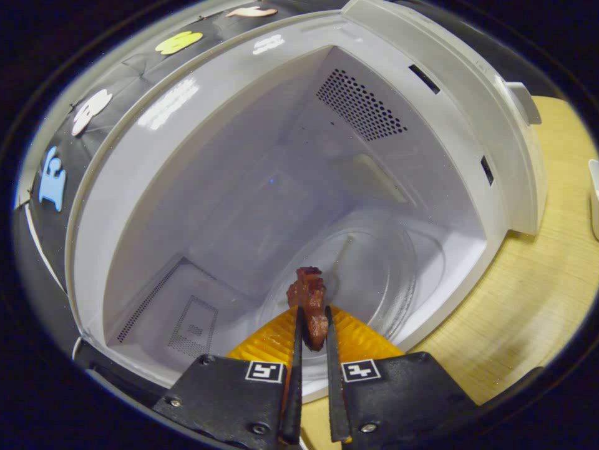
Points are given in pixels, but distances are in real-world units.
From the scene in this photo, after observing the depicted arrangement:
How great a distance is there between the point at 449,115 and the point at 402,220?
15.6 cm

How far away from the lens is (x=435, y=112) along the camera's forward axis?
0.222ft

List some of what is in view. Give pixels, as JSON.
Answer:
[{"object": "glass turntable", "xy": [366, 262]}]

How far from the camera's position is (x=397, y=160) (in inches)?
4.94

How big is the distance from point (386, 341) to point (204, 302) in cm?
29.3

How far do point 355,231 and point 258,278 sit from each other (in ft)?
0.663

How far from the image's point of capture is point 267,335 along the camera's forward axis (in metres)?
0.094

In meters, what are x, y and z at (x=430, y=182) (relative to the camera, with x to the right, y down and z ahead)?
(0.091, -0.034, 0.115)

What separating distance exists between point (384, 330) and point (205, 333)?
22.9 centimetres

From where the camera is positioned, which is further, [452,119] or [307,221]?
[307,221]

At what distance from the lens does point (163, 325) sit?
0.170 metres

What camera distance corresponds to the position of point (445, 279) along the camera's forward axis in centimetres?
12.3

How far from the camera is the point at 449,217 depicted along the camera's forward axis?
0.129 m

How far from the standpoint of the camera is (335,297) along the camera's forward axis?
208mm

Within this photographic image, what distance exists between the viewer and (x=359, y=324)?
10.7 cm

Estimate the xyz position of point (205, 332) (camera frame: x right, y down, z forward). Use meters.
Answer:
(-0.133, 0.169, 0.217)

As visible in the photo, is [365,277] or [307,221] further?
[307,221]

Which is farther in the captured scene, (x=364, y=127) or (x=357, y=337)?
(x=364, y=127)
